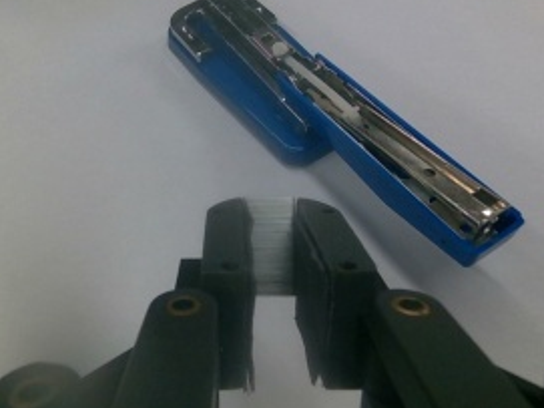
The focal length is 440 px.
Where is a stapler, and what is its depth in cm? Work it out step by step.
Position in the image: (310, 109)
Edge pixels: (300, 163), (362, 86)
Apparent span = sqrt((362 - 300)^2 + (163 - 86)^2) = 99 px
Real span: about 4.3 cm
Distance = focal length * real span / apparent span = 440 * 4.3 / 99 = 19.1 cm
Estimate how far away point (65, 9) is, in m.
0.31
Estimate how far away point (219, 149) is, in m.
0.22
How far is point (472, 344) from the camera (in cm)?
6.0
